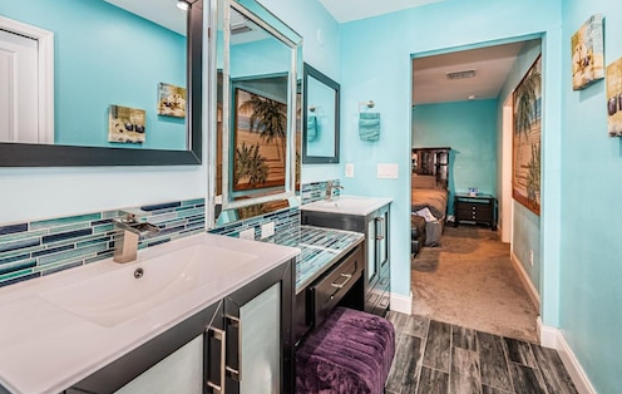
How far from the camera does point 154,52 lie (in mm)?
1211

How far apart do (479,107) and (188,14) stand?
6.90 meters

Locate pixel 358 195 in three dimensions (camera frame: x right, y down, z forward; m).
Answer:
(0.42, -0.03, 3.04)

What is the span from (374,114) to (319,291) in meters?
1.86

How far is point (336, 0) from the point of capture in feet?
8.42

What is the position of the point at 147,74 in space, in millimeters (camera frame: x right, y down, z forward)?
(-628, -469, 1185)

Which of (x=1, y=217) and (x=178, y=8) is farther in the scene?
(x=178, y=8)

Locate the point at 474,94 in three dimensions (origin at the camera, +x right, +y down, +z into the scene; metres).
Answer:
(3.05, -1.94, 6.19)

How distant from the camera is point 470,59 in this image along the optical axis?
3997mm

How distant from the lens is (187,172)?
138 cm

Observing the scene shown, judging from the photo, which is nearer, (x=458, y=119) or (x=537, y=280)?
(x=537, y=280)

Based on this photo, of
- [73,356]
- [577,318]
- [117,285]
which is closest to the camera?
[73,356]

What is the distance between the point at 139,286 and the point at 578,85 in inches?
96.0

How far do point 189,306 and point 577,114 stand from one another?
2.38 m

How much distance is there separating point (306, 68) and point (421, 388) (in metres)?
2.19

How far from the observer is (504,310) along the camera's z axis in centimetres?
299

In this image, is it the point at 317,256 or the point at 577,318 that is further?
the point at 577,318

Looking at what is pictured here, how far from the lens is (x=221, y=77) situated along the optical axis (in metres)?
1.47

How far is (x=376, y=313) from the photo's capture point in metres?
2.48

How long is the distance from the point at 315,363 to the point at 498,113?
6339 mm

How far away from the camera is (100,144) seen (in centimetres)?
103

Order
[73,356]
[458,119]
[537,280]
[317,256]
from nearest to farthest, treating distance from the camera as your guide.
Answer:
[73,356] → [317,256] → [537,280] → [458,119]

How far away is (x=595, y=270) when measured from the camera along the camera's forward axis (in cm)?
179
